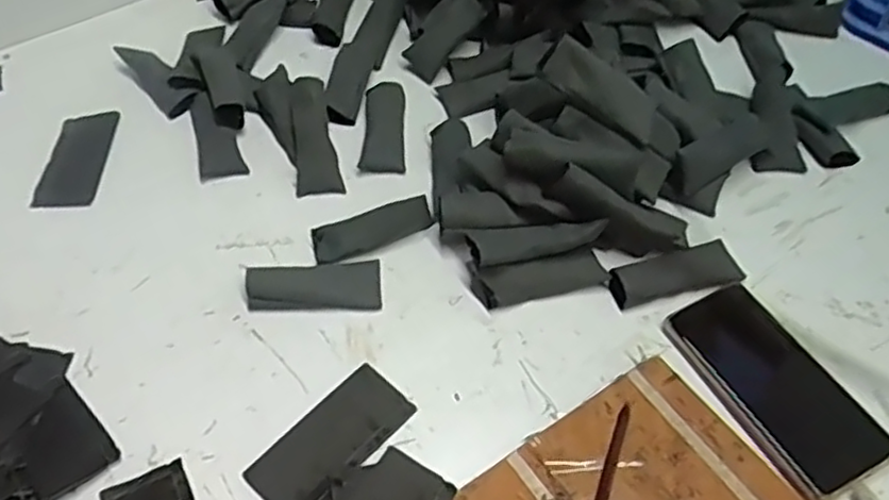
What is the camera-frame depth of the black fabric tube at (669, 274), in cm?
57.8
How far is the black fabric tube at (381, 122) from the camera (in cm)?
69.8
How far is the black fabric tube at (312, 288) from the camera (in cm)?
59.1
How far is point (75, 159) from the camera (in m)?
0.692
